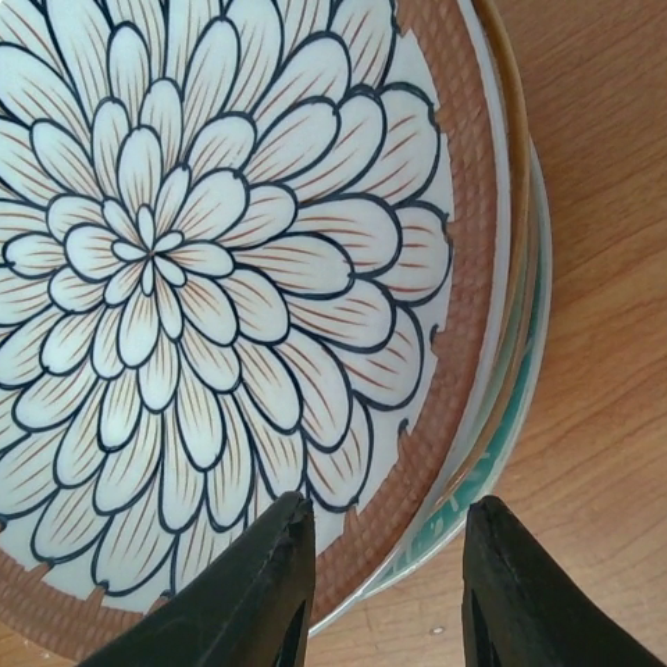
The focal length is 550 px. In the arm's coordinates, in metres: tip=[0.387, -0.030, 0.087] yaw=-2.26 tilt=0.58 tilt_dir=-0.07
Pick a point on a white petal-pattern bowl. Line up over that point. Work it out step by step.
White petal-pattern bowl: pixel (228, 214)
Spot straight below the gripper: (411, 501)
Offset right in the image ≈ -0.059 m
Offset up in the image ≈ 0.063 m
Image right, in the arm's axes = (cos(yaw), sin(yaw)) = (cos(-2.26), sin(-2.26)) = (-0.636, -0.772)
Image up, in the arm's axes = (-sin(yaw), cos(yaw)) = (0.772, -0.636)
Move = offset right × image right + offset up × image up = -0.059 × (-0.636, -0.772) + 0.063 × (0.772, -0.636) = (0.086, 0.005) m
Goal = tip + move = (0.387, -0.030) + (0.086, 0.005) = (0.473, -0.025) m
Length of the move = √(0.086² + 0.005²) = 0.086 m
Lined up before moving (within 0.02 m)? 0.086 ≥ 0.02, so no
